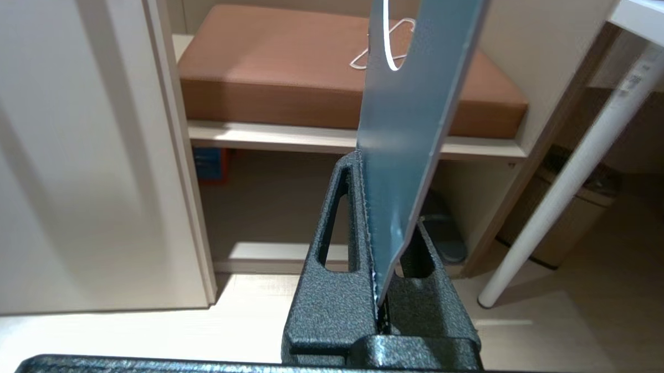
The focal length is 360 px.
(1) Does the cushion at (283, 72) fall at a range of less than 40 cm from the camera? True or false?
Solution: False
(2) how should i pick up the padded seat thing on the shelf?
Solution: with both hands, from opposite sides
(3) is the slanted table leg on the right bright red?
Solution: no, the slanted leg on the right is white.
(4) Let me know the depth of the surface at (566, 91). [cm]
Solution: 61.2
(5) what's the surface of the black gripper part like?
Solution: grainy and slightly rough
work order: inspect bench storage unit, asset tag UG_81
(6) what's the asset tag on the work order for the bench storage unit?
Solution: the asset tag is UG_81.
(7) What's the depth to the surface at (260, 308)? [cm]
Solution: 85.3
